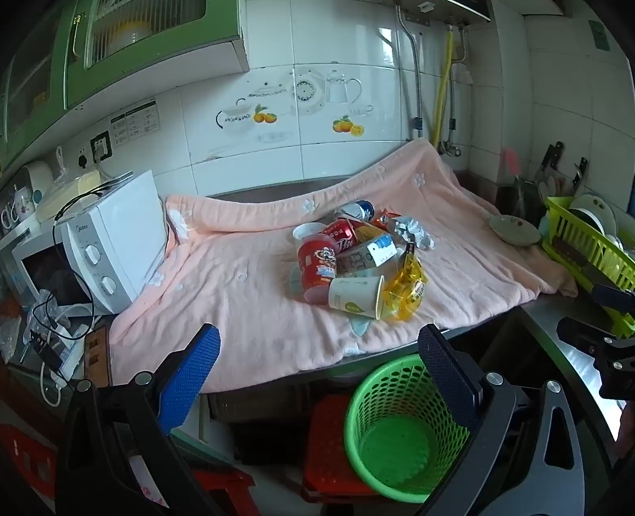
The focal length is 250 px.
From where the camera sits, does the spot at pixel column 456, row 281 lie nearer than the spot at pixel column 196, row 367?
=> No.
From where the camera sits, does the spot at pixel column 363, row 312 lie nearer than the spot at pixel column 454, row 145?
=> Yes.
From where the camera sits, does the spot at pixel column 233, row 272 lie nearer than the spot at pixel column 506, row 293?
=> No.
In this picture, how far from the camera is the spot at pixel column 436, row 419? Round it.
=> 42 cm.
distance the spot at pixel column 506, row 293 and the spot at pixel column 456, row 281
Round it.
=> 12 cm.
